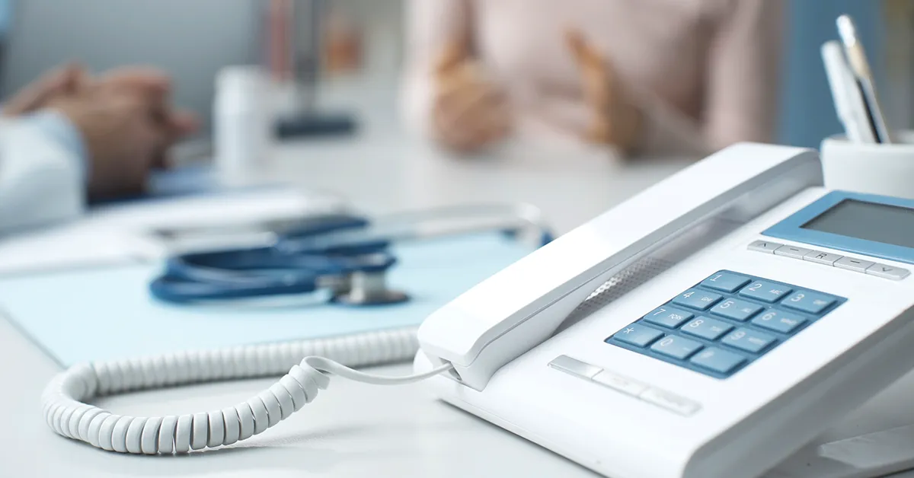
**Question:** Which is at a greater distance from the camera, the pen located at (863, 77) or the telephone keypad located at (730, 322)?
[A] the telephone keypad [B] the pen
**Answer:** [B]

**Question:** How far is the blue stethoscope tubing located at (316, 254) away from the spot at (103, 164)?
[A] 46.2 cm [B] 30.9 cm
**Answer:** [A]

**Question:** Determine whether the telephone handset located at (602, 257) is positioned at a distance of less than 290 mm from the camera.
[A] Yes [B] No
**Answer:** [B]

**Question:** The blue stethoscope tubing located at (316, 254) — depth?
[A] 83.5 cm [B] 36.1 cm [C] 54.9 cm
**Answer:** [A]

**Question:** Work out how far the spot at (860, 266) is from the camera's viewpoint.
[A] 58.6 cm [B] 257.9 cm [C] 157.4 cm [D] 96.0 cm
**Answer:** [A]

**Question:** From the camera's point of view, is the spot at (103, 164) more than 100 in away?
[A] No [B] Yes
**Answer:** [A]

